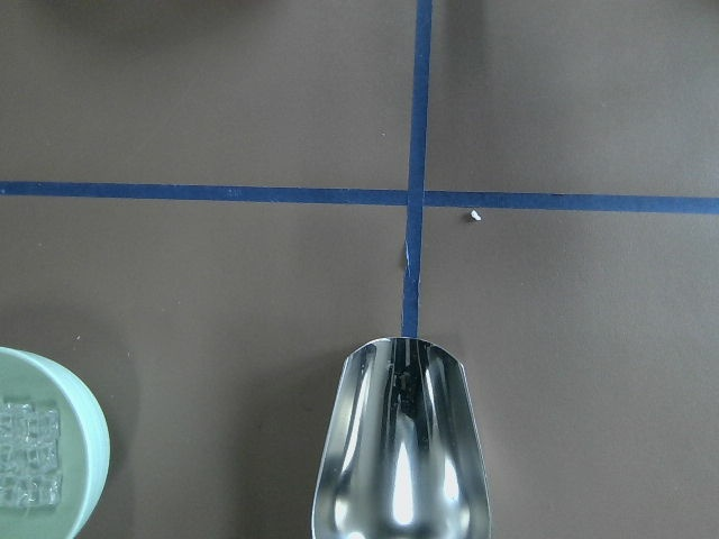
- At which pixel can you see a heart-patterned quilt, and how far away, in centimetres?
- I can't answer that: there isn't a heart-patterned quilt in the photo.
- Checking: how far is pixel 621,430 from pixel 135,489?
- roughly 31.1 centimetres
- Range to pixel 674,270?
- roughly 31.6 centimetres
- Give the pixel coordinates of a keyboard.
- I can't answer that: there isn't a keyboard in the photo.
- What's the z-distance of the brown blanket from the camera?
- The camera can't see the brown blanket from here.
